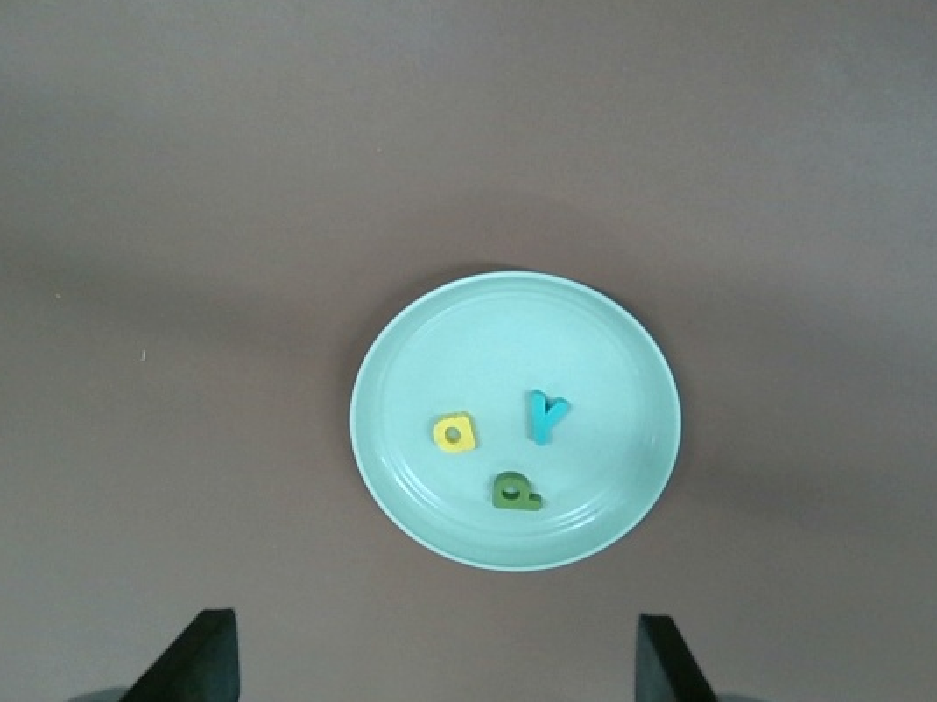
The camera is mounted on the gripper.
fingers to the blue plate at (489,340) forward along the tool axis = 25.1 cm
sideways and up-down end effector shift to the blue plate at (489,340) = Right 1.4 cm and up 5.6 cm
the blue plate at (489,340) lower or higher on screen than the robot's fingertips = Higher
